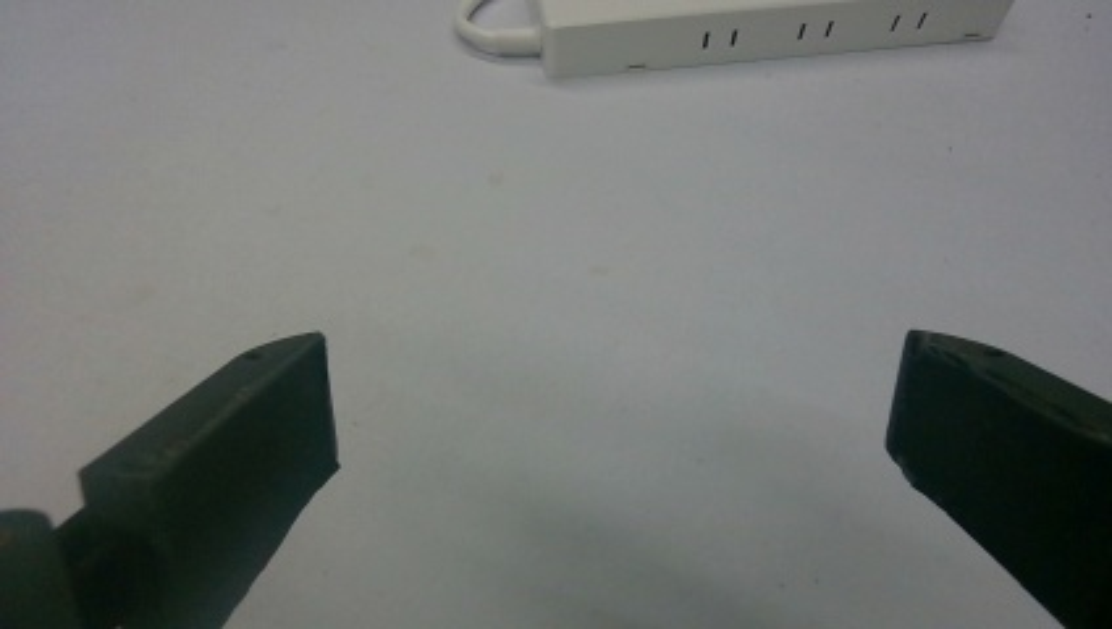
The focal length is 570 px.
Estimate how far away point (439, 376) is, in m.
0.160
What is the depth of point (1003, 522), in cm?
7.3
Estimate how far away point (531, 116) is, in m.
0.236
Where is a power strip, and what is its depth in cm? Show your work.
Location: (772, 35)
Endpoints: (460, 39), (992, 39)
Size in the image = 992 - 460 = 532 px
Actual size ≈ 25.0 cm
Depth = focal length * actual size / size in the image = 570 * 25.0 / 532 = 26.8 cm
